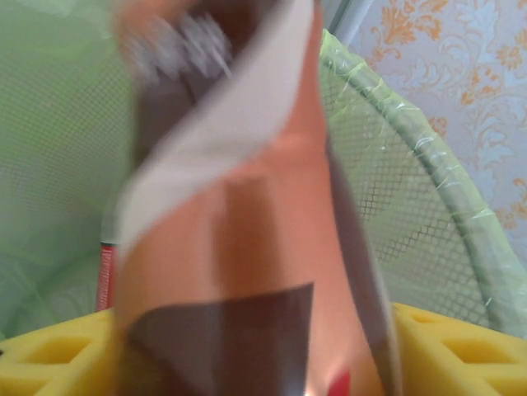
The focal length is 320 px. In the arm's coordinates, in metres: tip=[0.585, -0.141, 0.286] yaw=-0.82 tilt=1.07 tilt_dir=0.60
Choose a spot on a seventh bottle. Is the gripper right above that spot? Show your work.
Seventh bottle: at (247, 247)
Going straight down, the gripper lands at: (268, 316)
Error right in the picture ~ -0.015 m
Error up in the picture ~ 0.002 m
Picture right, in the arm's axes = (cos(yaw), sin(yaw)) = (cos(-0.82), sin(-0.82)) = (0.682, -0.731)
Picture up, in the arm's axes = (-sin(yaw), cos(yaw)) = (0.731, 0.682)
Move = error right * picture right + error up * picture up = -0.015 * (0.682, -0.731) + 0.002 * (0.731, 0.682) = (-0.009, 0.012) m
New position = tip + move = (0.585, -0.141) + (-0.009, 0.012) = (0.576, -0.129) m
Length of the move = sqrt((-0.009)**2 + 0.012**2) = 0.015 m
Lined up (within 0.02 m)? 0.015 < 0.02, so yes
